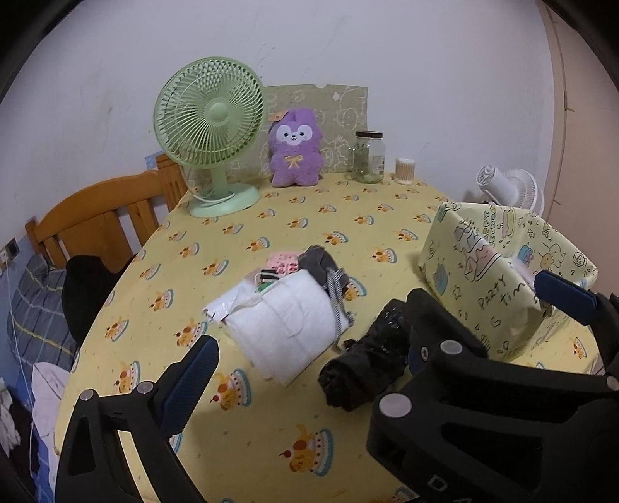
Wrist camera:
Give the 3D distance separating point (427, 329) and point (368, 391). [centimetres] 9 cm
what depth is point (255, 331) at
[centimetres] 17 cm
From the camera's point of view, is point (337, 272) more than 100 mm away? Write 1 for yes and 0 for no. 1
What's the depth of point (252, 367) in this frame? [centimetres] 19 cm
